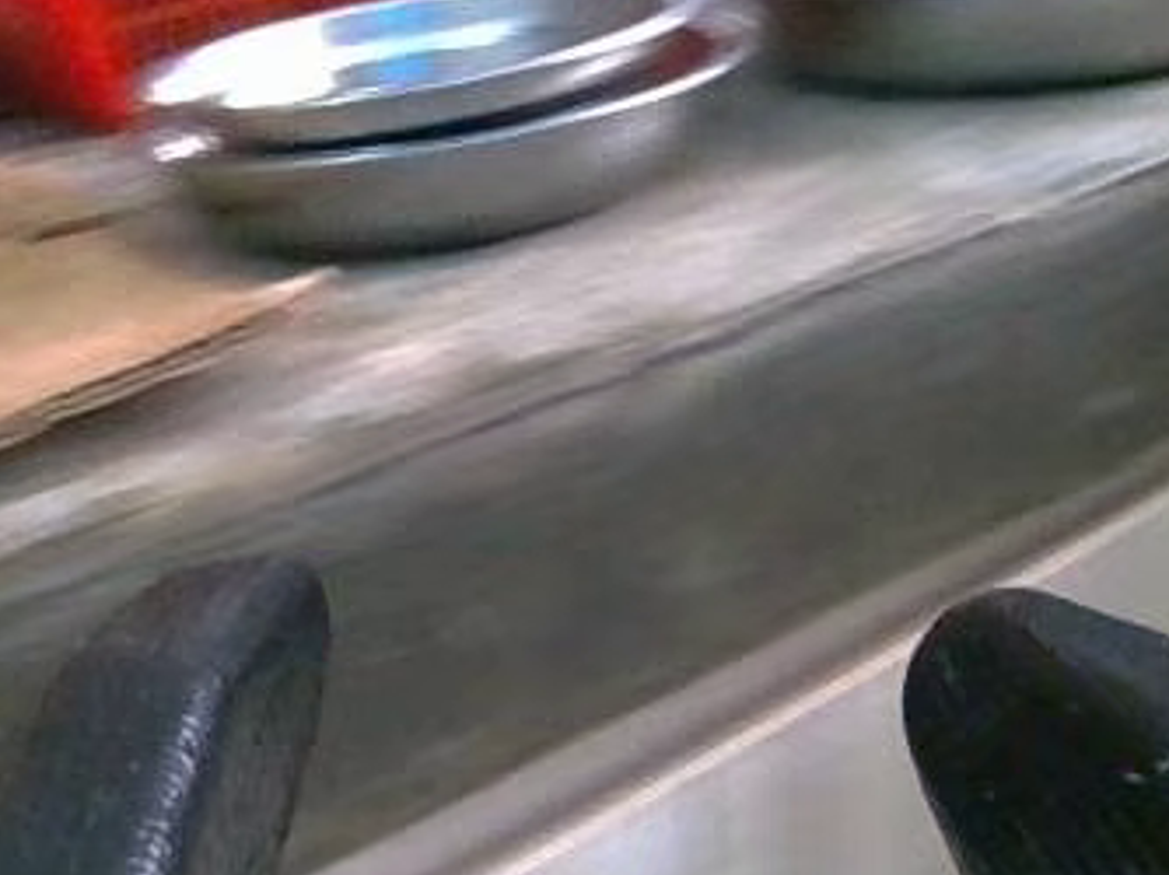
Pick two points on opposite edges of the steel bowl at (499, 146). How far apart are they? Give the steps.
Actual size ≈ 11.7 cm
Opposite edges: (212, 213), (700, 100)
Size in the image = √((700 − 212)² + (213 − 100)²) = 501 px
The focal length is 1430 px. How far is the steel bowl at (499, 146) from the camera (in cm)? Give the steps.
Depth = focal length × actual size / size in the image = 1430 × 11.7 / 501 = 33.4 cm
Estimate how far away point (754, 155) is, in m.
0.36
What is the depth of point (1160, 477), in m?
0.35
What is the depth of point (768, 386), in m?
0.27
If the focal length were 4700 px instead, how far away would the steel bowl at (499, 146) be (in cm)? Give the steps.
Depth = focal length × actual size / size in the image = 4700 × 11.7 / 501 = 109.8 cm
